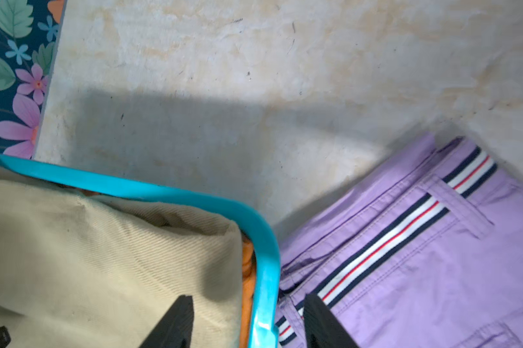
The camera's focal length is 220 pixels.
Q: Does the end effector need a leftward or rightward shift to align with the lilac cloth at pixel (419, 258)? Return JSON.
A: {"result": "right"}
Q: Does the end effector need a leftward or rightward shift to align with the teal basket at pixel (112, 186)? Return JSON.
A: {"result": "left"}
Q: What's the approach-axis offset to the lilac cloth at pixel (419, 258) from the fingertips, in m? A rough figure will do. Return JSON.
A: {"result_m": 0.06}
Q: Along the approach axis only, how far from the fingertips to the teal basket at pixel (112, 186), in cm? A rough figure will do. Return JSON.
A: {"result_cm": 8}
